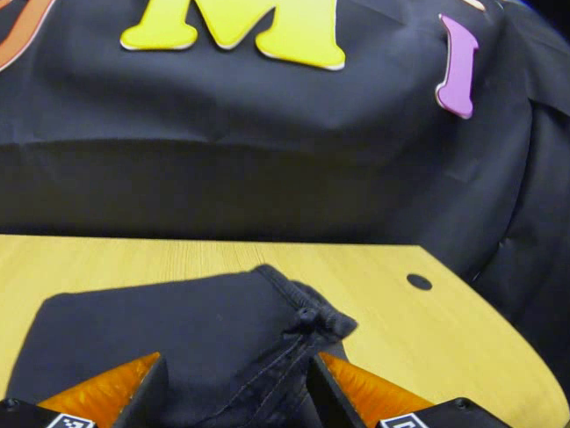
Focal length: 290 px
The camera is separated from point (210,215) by 46.3 cm.
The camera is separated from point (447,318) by 40.9 cm.
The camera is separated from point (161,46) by 32.9 cm.
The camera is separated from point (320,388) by 11.0 cm.
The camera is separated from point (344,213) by 55.7 cm.
